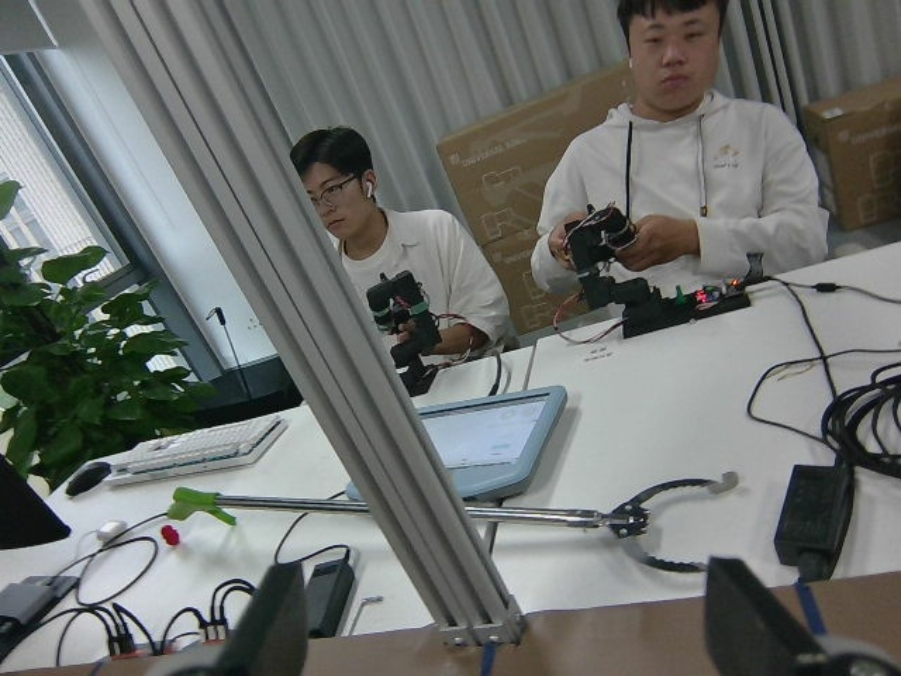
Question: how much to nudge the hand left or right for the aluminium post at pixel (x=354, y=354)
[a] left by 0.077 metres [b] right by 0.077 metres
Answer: [a] left by 0.077 metres

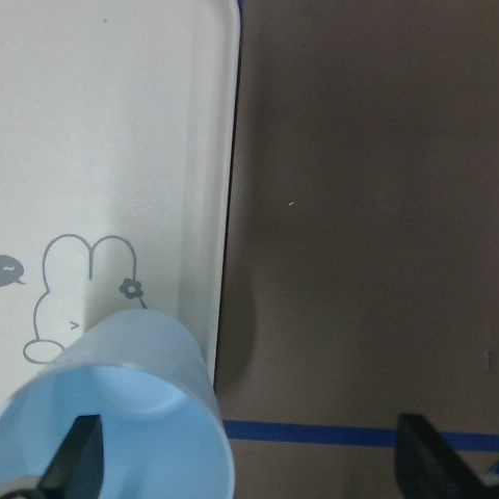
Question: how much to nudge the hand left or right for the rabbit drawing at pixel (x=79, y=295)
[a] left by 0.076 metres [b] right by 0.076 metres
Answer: [a] left by 0.076 metres

